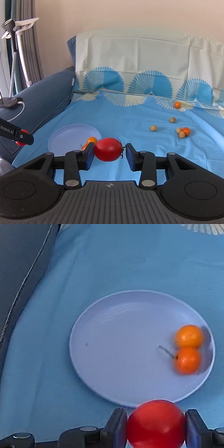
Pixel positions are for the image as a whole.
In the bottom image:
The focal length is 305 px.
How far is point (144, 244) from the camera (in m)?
0.565
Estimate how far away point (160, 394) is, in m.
0.373
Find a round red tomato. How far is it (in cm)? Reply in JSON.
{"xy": [155, 432], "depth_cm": 13.2}
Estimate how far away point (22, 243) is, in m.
0.423
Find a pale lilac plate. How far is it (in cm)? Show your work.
Pixel: (100, 348)
Endpoints: (70, 357), (213, 338)
Span in pixels = sqrt((213 - 70)**2 + (357 - 338)**2) = 144 px
Real span ~ 19.3 cm
Depth = focal length * real span / span in pixels = 305 * 19.3 / 144 = 40.9 cm
